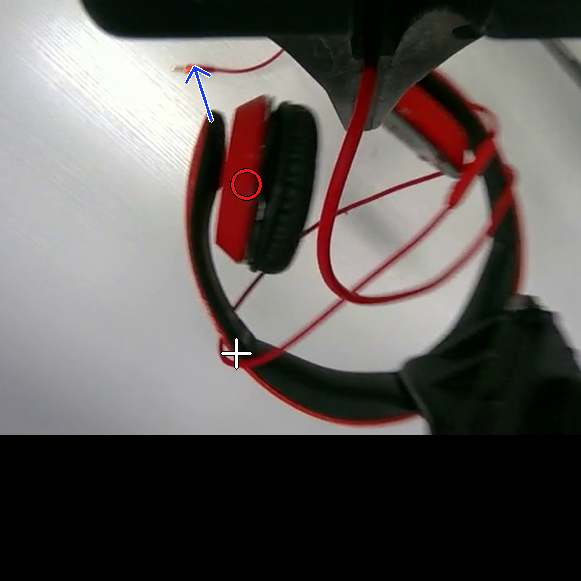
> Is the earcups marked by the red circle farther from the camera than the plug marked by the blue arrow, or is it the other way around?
the plug
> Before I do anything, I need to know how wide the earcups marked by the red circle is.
4.4 centimeters
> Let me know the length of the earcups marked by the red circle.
8.1 centimeters
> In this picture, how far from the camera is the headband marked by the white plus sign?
22.7 centimeters
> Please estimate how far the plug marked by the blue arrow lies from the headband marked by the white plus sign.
27.3 centimeters
